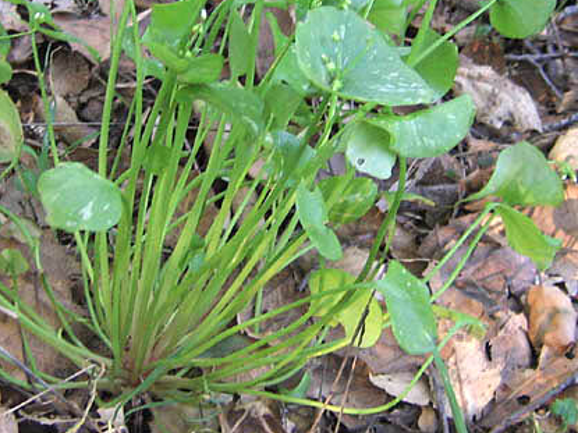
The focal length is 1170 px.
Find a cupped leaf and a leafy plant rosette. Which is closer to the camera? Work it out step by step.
Cupped leaf: pixel (355, 60), depth ≈ 40.4 cm
Leafy plant rosette: pixel (219, 113), depth ≈ 49.3 cm
Depths: 40.4 < 49.3
Closer: cupped leaf
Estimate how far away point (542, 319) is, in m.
0.575
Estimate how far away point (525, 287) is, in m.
0.590
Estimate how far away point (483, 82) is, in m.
0.668
